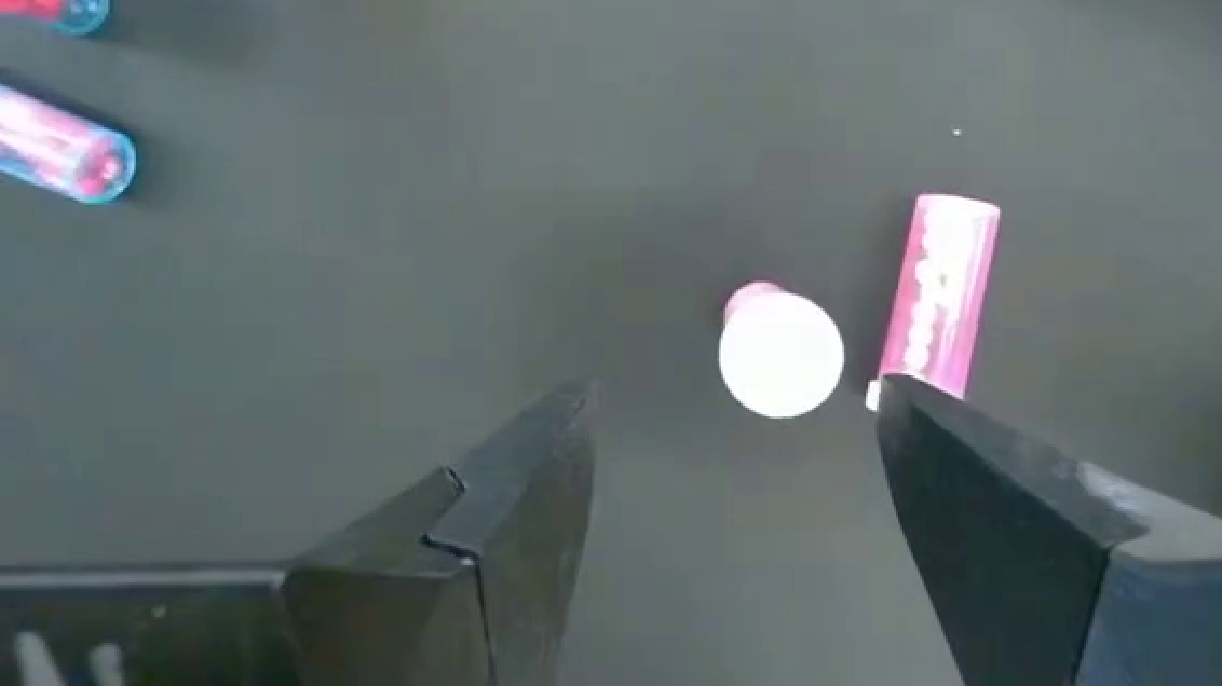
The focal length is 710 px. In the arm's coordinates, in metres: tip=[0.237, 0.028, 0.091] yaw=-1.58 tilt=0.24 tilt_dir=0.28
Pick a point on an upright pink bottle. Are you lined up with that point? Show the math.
Upright pink bottle: at (780, 350)
Spot straight below the gripper: (750, 361)
Error right in the picture ≈ 0.006 m
Error up in the picture ≈ 0.002 m
Picture right, in the arm's axes = (cos(yaw), sin(yaw)) = (cos(-1.58), sin(-1.58)) = (-0.009, -1.000)
Picture up, in the arm's axes = (-sin(yaw), cos(yaw)) = (1.000, -0.009)
Move = error right × picture right + error up × picture up = 0.006 × (-0.009, -1.000) + 0.002 × (1.000, -0.009) = (0.002, -0.006) m
Target = tip + move = (0.237, 0.028) + (0.002, -0.006) = (0.239, 0.022) m
Distance to move = √(0.002² + (-0.006)²) = 0.006 m
Lined up (within 0.02 m)? 0.006 < 0.02, so yes
